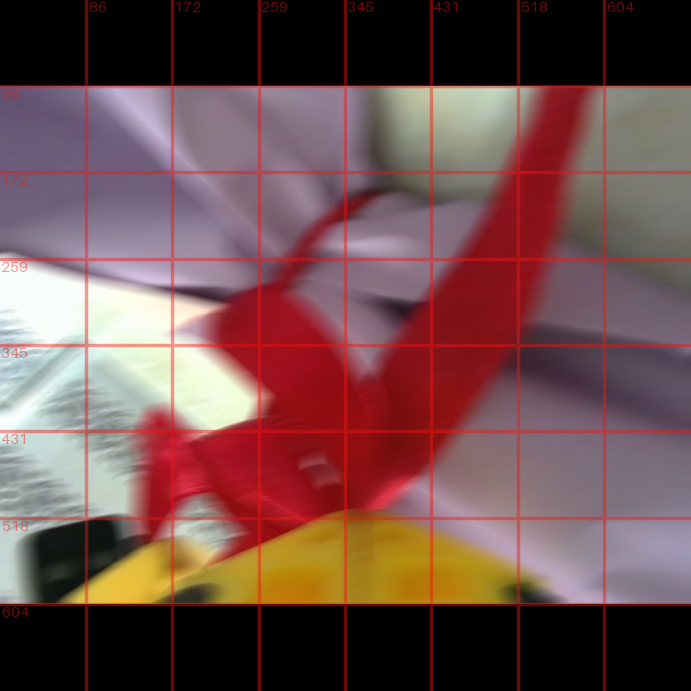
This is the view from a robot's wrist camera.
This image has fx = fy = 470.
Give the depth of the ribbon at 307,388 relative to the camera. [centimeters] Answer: About 9.6 cm
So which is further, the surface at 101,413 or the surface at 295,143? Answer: The surface at 101,413
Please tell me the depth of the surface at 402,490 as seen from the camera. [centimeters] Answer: About 9.5 cm
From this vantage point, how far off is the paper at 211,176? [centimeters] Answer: About 9.4 cm
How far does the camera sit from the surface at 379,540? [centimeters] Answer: About 7.7 cm
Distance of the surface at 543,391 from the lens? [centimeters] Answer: About 9.6 cm
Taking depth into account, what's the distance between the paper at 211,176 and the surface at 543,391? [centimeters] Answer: About 8.1 cm
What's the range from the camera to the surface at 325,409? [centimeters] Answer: About 9.4 cm
